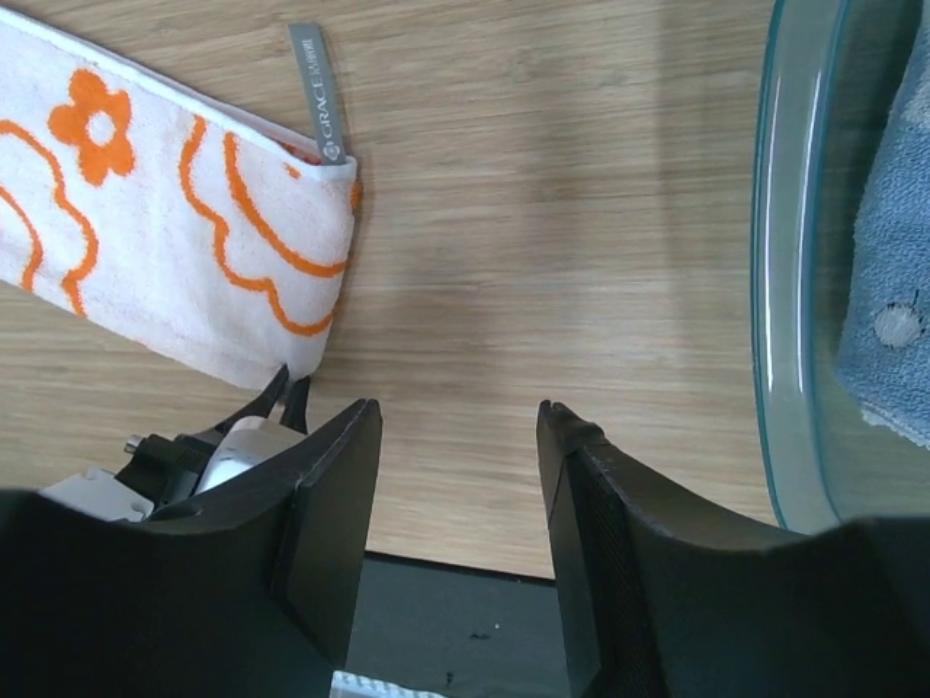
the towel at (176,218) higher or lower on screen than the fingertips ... Higher
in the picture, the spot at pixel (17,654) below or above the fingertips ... Below
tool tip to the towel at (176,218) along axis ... 14.0 centimetres
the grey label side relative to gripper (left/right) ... Left
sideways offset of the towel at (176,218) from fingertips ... 13.8 centimetres left
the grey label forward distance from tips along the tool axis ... 16.4 centimetres
